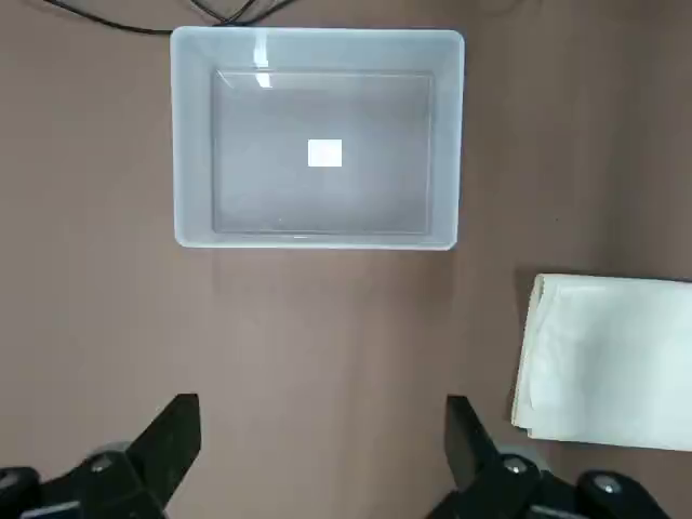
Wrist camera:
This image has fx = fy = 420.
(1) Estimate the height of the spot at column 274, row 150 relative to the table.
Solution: It's 0 mm up.
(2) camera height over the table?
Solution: The camera is at 578 mm.
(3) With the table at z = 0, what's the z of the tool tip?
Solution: The tips are 429 mm up.
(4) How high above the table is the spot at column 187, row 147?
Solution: It's 67 mm up.
